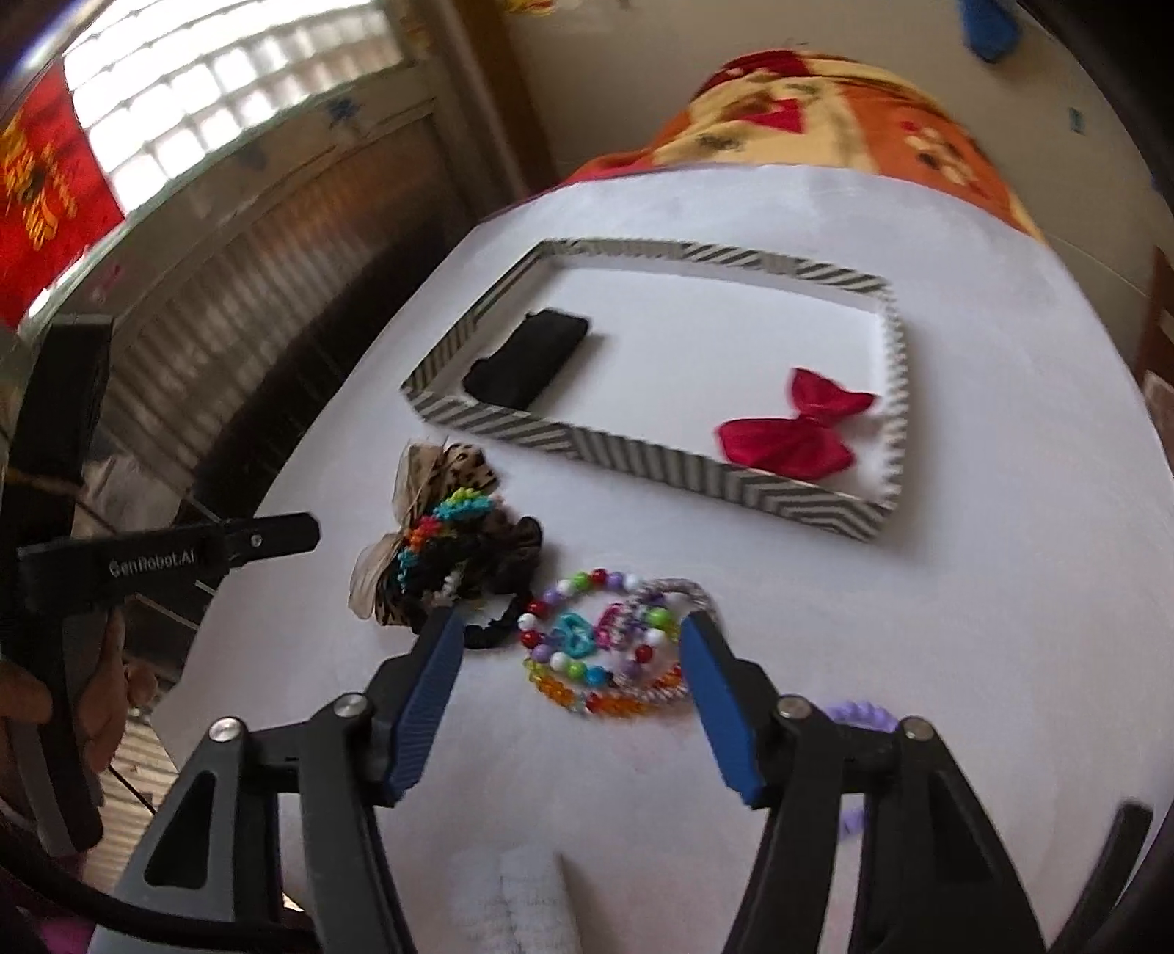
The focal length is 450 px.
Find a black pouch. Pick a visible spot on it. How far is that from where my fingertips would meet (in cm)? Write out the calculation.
Where the fingertips would meet: pixel (570, 625), depth ≈ 12.9 cm
Black pouch: pixel (507, 379), depth ≈ 29.3 cm
Ahead = object depth − fingertip depth = 29.3 − 12.9 = 16.4 cm
Right of the fingertips ≈ -4.1 cm
Down from the fingertips ≈ -11.9 cm
Total distance = √(ahead² + right² + down²) = √(16.4² + (-4.1)² + (-11.9)²) = 20.7 cm
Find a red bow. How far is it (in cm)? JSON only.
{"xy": [800, 448], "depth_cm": 21.5}
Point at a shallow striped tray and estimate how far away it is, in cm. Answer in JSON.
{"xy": [837, 511], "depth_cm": 19.3}
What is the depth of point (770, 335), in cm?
29.7
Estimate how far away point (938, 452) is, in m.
0.211
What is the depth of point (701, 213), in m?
0.369
